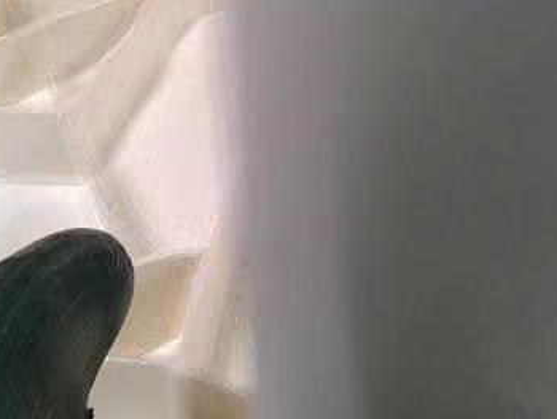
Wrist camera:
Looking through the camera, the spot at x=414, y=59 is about 4.5 cm away.
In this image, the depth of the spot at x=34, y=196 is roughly 20.4 cm.
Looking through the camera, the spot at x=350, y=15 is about 4.2 cm away.
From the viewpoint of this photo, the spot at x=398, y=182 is 5.0 cm away.
